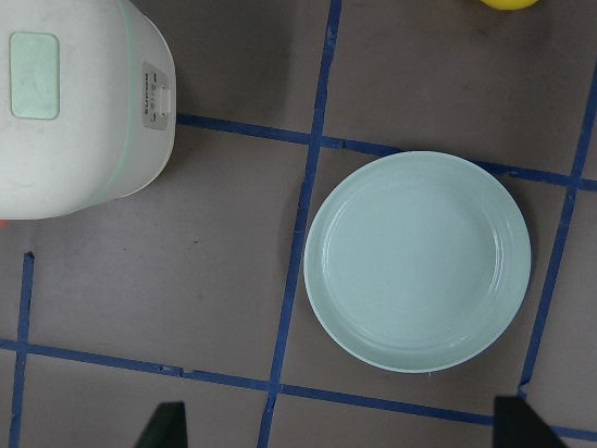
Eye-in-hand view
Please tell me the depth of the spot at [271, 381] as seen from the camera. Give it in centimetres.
49.3 centimetres
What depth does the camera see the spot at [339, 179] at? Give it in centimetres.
46.3 centimetres
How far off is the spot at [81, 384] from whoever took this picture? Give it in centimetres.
49.8 centimetres
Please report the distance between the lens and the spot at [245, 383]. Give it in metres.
0.494 metres
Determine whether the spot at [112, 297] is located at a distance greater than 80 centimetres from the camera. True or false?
false
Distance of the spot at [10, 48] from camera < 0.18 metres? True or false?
false
